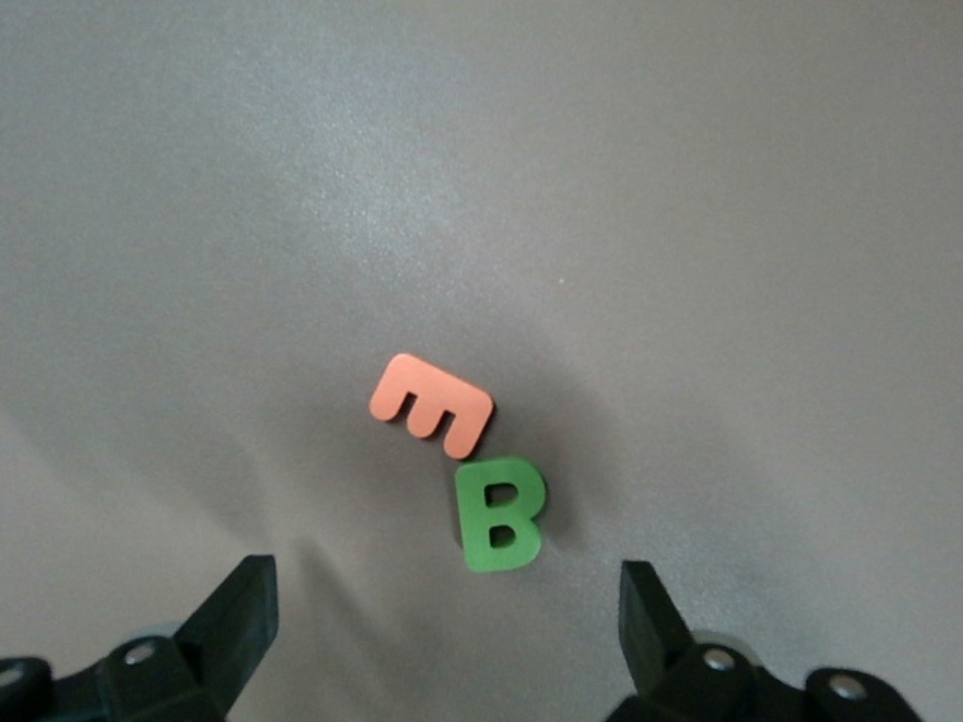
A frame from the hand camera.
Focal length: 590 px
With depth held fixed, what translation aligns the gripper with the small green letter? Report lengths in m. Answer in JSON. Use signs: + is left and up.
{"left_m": -0.010, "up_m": 0.019}
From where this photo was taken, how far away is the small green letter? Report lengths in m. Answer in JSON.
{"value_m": 0.165}
